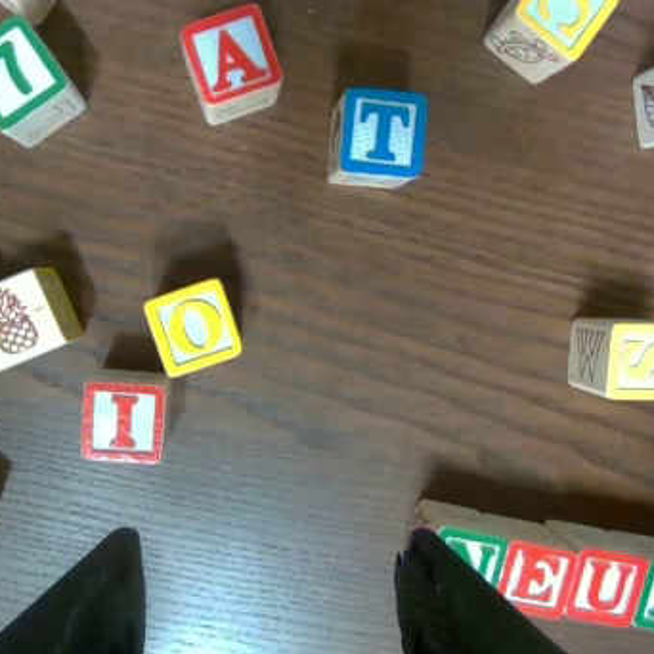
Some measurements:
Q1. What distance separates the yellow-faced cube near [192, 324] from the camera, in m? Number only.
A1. 0.228

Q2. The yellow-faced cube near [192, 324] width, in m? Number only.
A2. 0.029

